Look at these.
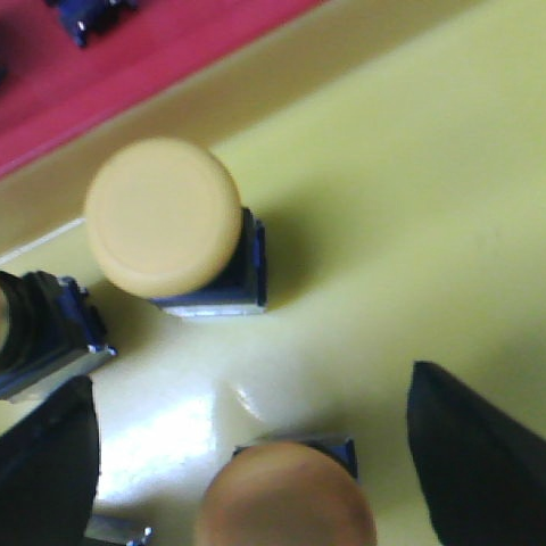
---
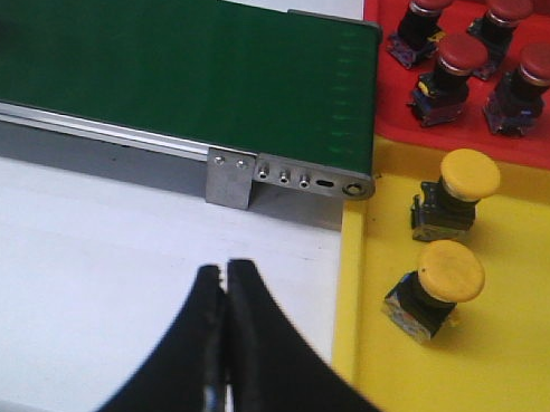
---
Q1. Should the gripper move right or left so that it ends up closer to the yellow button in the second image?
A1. Right.

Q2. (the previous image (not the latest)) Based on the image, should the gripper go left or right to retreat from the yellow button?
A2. Right.

